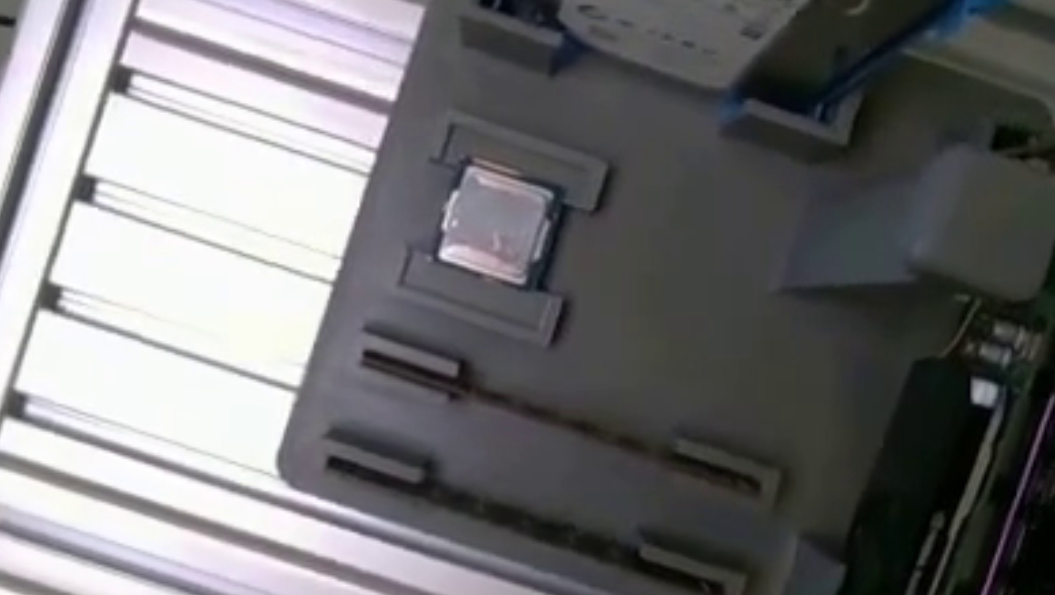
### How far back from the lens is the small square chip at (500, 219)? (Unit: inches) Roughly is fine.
14 inches

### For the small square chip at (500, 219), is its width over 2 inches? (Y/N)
N

